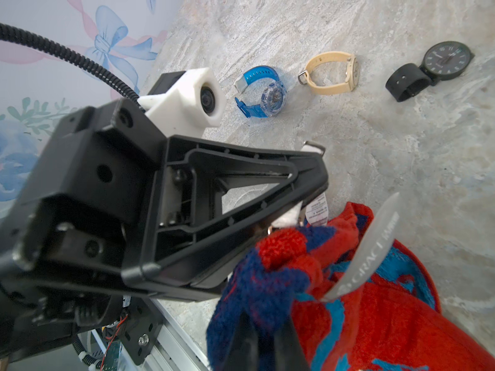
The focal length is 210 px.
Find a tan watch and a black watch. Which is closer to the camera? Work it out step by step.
Tan watch: pixel (326, 57), depth: about 27.5 cm
Black watch: pixel (448, 57), depth: about 21.3 cm
Depths: 21.3 < 27.5
Answer: black watch
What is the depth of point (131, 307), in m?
0.321
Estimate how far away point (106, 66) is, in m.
0.484
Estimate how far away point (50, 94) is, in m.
0.425
